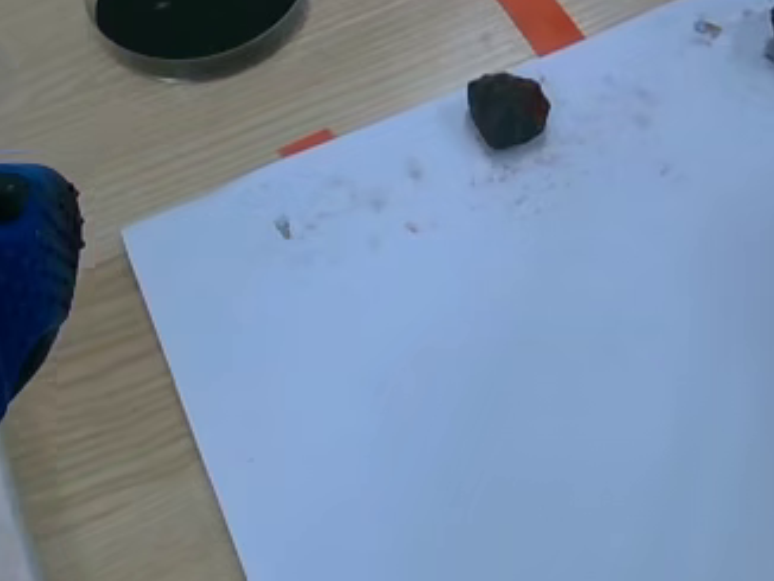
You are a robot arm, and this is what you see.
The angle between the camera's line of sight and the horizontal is 64 degrees.
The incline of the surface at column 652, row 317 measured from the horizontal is 0 degrees.
